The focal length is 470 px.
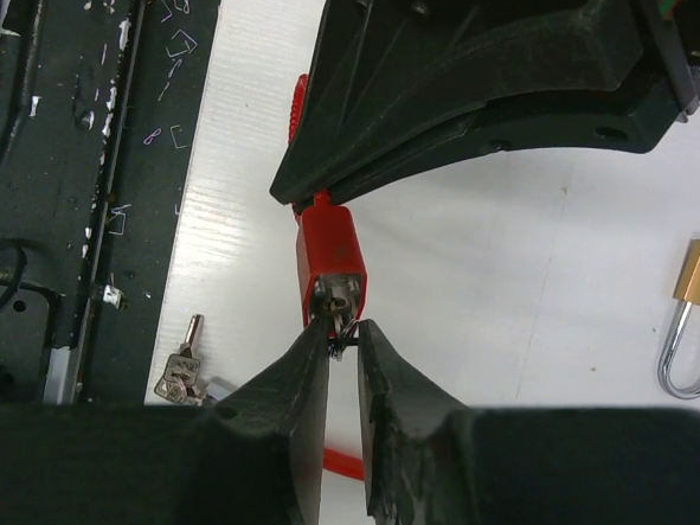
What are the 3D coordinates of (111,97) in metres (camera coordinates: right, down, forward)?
(-0.130, -0.090, 0.251)

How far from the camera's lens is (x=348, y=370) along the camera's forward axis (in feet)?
0.953

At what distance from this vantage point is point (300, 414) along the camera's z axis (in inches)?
2.93

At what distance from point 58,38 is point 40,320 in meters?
0.150

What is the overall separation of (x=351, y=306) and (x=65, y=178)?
0.197 meters

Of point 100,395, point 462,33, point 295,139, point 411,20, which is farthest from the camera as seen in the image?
point 100,395

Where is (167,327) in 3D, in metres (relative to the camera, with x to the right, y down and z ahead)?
(-0.106, 0.038, 0.267)

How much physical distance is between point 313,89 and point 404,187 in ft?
0.436

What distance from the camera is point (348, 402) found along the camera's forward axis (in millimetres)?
292

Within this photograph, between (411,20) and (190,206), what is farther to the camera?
(190,206)

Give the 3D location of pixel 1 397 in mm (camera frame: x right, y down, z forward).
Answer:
(-189, 73, 245)

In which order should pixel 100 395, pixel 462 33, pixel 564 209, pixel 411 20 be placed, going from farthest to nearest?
pixel 564 209, pixel 100 395, pixel 411 20, pixel 462 33

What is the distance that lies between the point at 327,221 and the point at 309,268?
20mm

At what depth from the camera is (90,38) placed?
247 mm

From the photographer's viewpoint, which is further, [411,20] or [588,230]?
[588,230]

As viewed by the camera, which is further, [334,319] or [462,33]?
[334,319]

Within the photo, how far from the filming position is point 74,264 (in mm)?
253

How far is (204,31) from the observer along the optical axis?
0.898ft

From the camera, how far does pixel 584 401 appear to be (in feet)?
1.076

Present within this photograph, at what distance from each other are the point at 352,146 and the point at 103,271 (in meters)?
0.201

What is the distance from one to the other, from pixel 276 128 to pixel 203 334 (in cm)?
12.8

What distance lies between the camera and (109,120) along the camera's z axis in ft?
0.825

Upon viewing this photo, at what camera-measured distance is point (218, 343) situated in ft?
0.897
